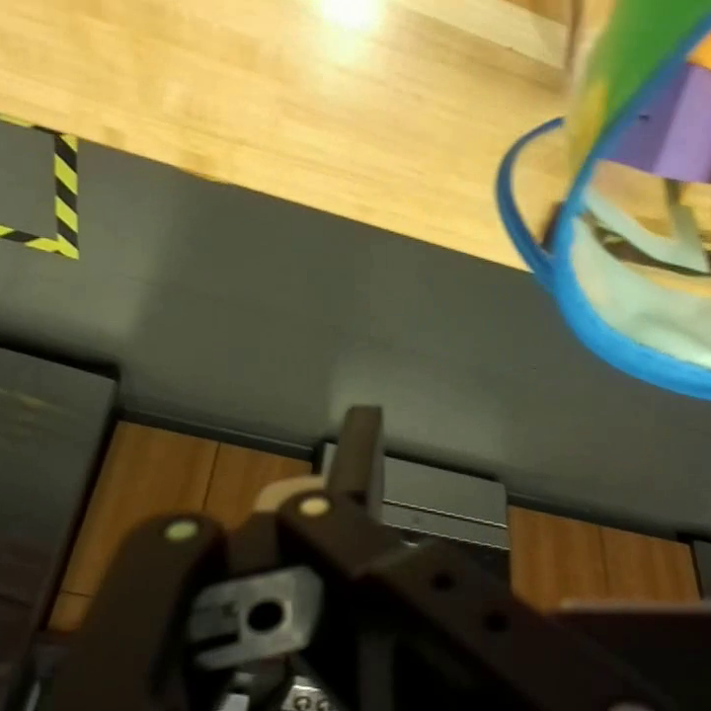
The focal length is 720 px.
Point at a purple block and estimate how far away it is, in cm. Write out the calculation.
Position in the image: (679, 139)
Edge pixels: (661, 176), (707, 69)
Size in pixels = √((707 − 661)² + (176 − 69)²) = 116 px
Actual size ≈ 4.2 cm
Depth = focal length × actual size ÷ size in pixels = 720 × 4.2 ÷ 116 = 26.1 cm
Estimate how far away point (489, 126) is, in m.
0.506
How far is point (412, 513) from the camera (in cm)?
275.7
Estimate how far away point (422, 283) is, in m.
2.075
